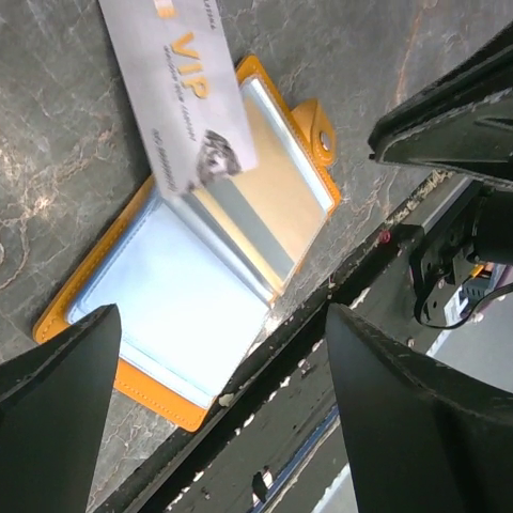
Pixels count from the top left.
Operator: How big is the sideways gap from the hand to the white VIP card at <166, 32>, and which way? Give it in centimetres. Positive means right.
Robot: -2.3
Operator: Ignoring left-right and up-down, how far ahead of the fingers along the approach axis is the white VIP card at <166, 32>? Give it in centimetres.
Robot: 10.8
